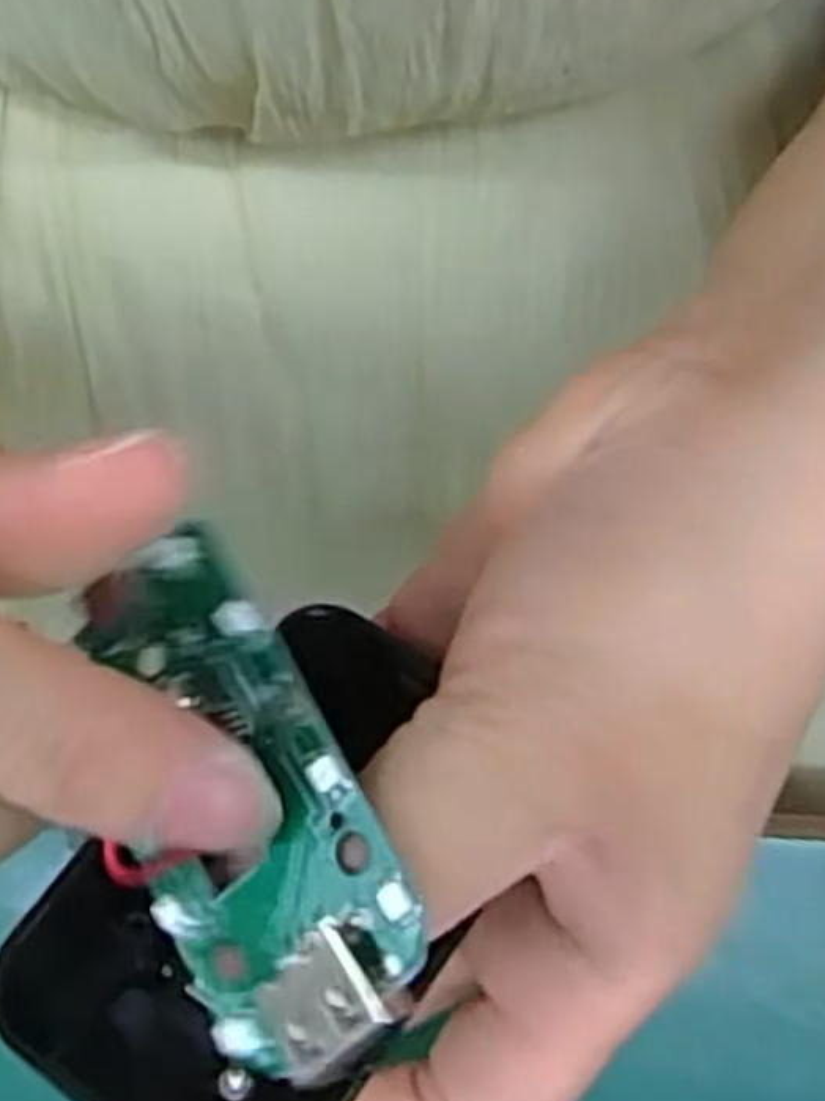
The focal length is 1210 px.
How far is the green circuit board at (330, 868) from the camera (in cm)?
13.9
